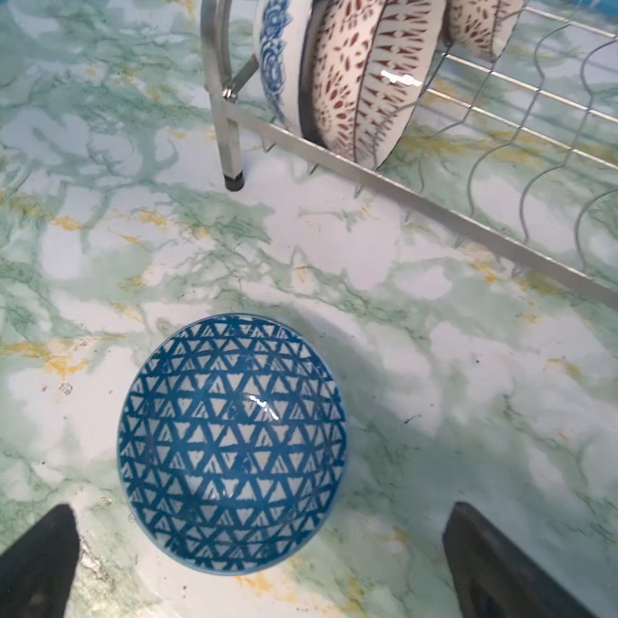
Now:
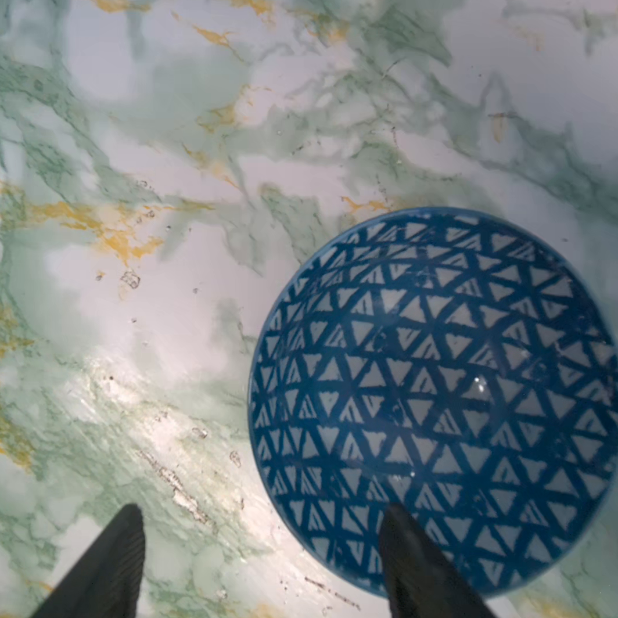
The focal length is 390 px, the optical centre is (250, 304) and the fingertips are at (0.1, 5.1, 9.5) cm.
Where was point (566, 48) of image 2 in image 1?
[336, 229]
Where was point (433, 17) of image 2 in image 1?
[258, 219]
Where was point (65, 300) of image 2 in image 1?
[17, 407]
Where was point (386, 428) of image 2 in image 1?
[204, 474]
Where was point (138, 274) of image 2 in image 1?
[71, 384]
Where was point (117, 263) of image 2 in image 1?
[57, 378]
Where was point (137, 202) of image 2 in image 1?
[75, 337]
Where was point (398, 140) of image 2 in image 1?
[243, 286]
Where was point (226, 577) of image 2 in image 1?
out of view
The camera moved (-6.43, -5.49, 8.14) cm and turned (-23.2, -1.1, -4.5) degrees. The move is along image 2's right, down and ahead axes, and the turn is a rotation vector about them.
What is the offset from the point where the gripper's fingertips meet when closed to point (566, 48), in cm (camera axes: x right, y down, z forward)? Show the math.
In image 1: (336, 229)
Lens distortion: small
With the camera's turn undone = (336, 229) rotated by (23.2, 1.1, 4.5) degrees = (374, 49)
Parallax in x = 374 - 566 = -192 px
Pixels from centre = 374 - 250 = 124 px
Depth = (focal length · move right - pixels from centre · move ahead) / parallax = (390 · (-6.43) - 124 · 8.14) / (-192) = (-2507.7 - 1009.36) / (-192) = -3517.06 / (-192) = 18.3 cm
Right of the camera ≈ 14.8 cm
Down from the camera ≈ -11.3 cm
From the fingertips = (right, down, depth) - fingertips = (14.8, -11.3, 18.3) - (0.1, 5.1, 9.5) = (14.7, -16.4, 8.8) cm
Is that point where the fingertips would close? no
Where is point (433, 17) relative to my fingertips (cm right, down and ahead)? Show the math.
In image 1: (258, 219)
Lens distortion: small
With the camera's turn undone = (258, 219) rotated by (23.2, 1.1, 4.5) degrees = (283, 27)
Parallax in x = 283 - 433 = -150 px
Pixels from centre = 283 - 250 = 33 px
Depth = (focal length · move right - pixels from centre · move ahead) / parallax = (390 · (-6.43) - 33 · 8.14) / (-150) = (-2507.7 - 268.62) / (-150) = -2776.32 / (-150) = 18.5 cm
Right of the camera ≈ 8.7 cm
Down from the camera ≈ -12.8 cm
From the fingertips = (right, down, depth) - fingertips = (8.7, -12.8, 18.5) - (0.1, 5.1, 9.5) = (8.6, -17.9, 9.0) cm
Is that point where the fingertips would close? no
